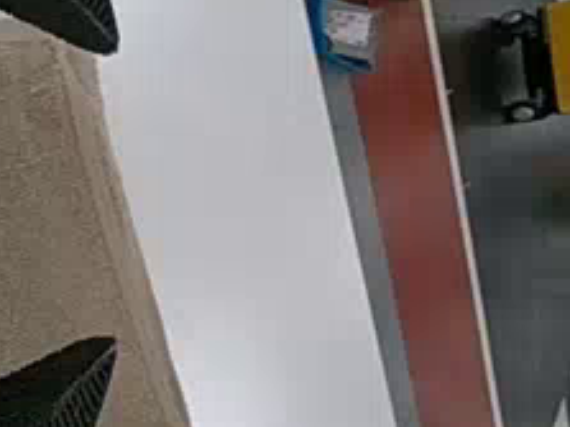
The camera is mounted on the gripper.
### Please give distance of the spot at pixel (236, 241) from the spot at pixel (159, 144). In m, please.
0.086 m

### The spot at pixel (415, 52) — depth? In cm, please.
261.2 cm

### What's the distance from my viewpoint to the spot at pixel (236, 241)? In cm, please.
38.5 cm

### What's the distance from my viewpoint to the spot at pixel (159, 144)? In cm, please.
34.1 cm

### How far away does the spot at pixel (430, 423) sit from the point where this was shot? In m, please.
2.465 m

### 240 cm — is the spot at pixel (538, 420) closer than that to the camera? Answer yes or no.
no

